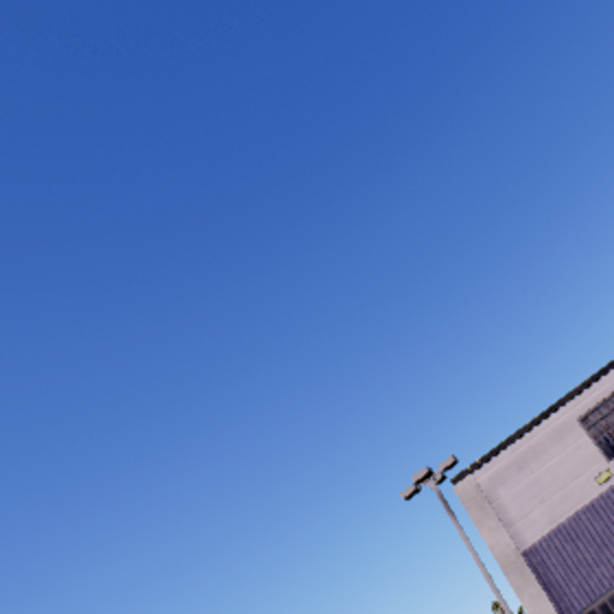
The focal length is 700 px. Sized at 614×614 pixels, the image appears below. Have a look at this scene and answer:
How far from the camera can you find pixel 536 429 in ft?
68.3

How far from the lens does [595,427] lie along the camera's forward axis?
20.2 metres

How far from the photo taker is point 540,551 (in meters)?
19.8

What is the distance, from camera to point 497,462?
21.1m

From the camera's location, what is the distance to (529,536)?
20.1 metres

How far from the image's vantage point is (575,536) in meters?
19.5

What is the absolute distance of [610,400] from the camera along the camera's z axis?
20184 mm

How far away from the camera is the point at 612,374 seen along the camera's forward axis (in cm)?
2022

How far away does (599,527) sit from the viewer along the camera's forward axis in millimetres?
19279
